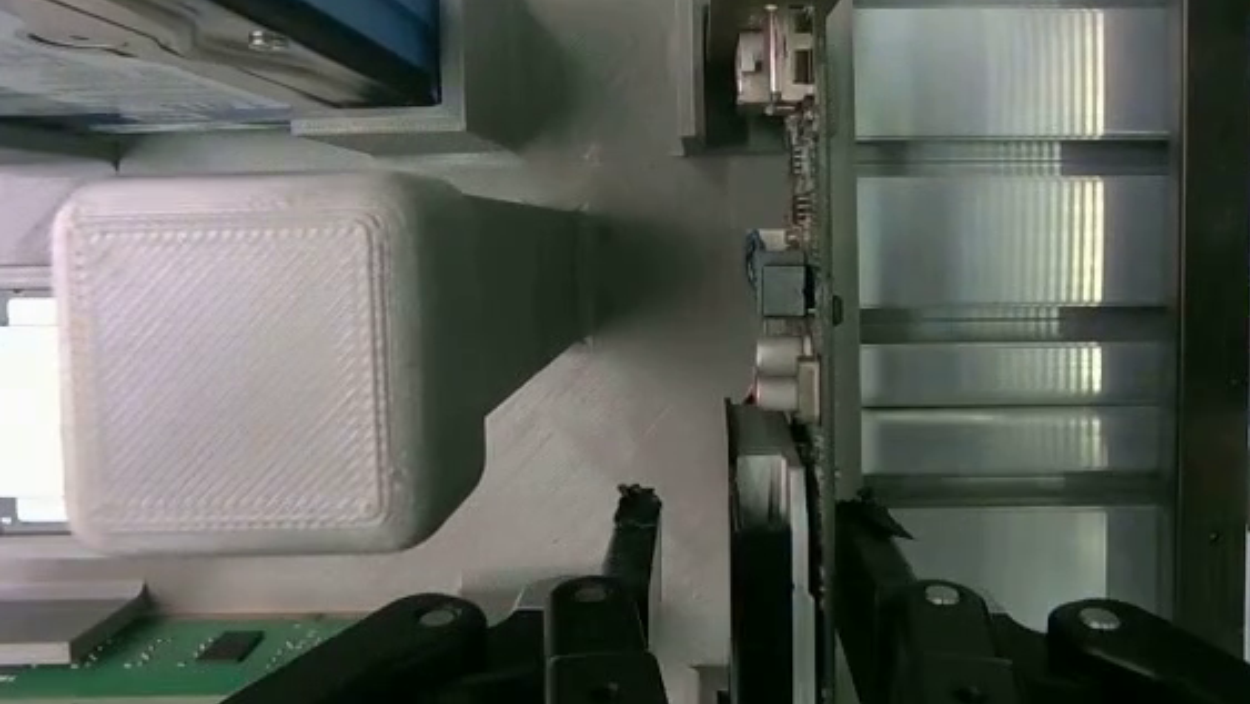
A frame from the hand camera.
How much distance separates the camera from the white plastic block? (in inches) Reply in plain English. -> 2.4 inches.
